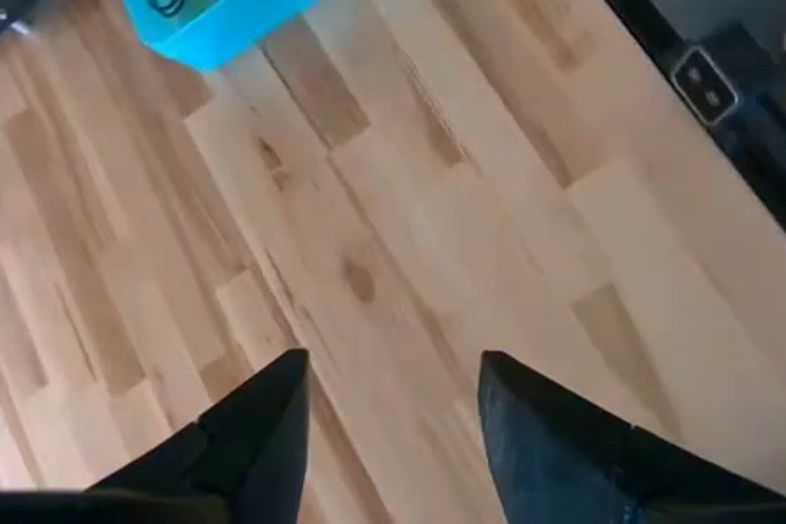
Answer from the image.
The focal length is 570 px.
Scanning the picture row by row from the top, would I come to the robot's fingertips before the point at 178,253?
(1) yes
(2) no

(2)

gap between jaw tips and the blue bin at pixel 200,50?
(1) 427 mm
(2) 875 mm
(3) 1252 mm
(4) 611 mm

(1)

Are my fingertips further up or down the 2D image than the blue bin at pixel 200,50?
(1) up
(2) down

(2)

